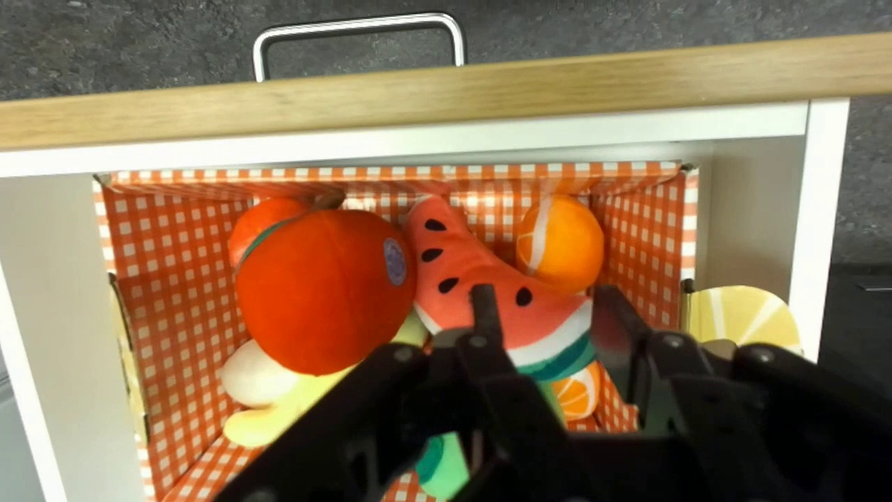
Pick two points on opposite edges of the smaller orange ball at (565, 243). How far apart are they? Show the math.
True size ~ 4.7 cm
Opposite edges: (523, 217), (601, 266)
Size in pixels = sqrt((601 - 523)**2 + (266 - 217)**2) = 92 px
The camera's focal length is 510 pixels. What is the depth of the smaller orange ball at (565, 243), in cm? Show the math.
Distance = focal length * true size / size in pixels = 510 * 4.7 / 92 = 26.1 cm
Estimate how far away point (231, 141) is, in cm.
22.2
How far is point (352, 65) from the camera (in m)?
0.996
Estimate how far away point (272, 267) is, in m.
0.214
